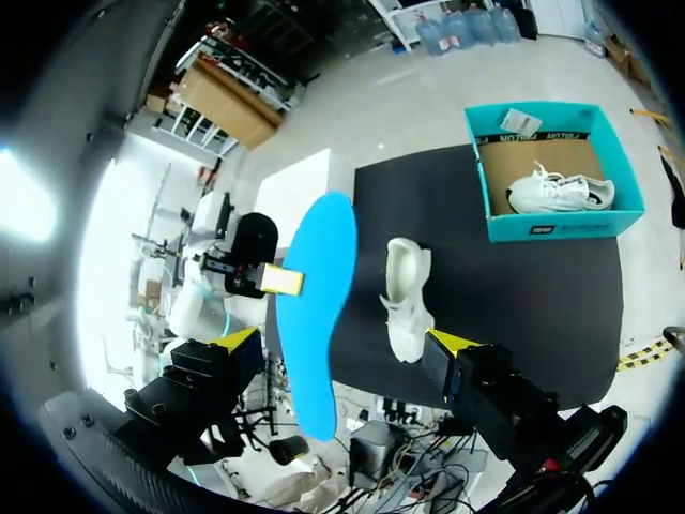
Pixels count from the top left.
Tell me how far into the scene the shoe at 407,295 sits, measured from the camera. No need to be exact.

Estimated at 43cm.

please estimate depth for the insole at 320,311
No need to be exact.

The insole at 320,311 sits about 18cm away.

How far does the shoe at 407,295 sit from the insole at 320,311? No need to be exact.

Roughly 29cm in a straight line.

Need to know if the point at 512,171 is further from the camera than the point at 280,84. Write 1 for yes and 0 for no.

0

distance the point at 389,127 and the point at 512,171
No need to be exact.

About 152cm.

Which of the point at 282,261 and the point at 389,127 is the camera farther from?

It's the point at 389,127.

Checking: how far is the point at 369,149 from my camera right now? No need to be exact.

It's 177cm away.

